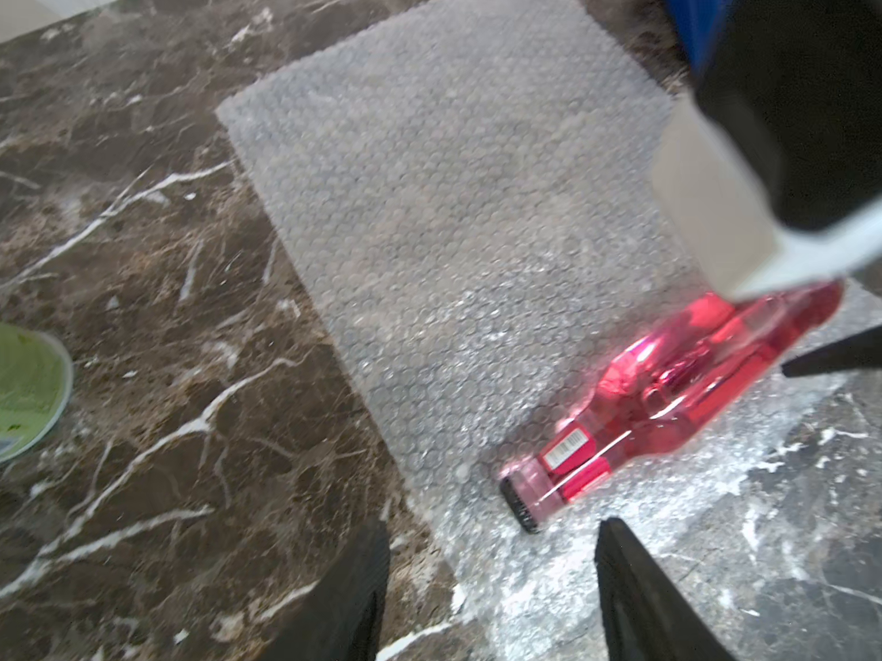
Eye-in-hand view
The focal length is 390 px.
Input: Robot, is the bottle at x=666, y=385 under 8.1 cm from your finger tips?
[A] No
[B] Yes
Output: A
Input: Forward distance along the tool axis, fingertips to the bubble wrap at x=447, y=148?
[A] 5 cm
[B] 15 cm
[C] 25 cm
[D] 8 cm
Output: C
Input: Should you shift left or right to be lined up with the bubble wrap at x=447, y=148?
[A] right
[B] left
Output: B
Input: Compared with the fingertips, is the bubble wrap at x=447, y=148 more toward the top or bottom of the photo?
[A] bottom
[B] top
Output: B
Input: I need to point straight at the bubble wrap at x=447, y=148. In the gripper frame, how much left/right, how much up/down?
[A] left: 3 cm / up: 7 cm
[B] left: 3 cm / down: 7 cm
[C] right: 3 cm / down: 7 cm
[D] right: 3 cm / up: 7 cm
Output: A
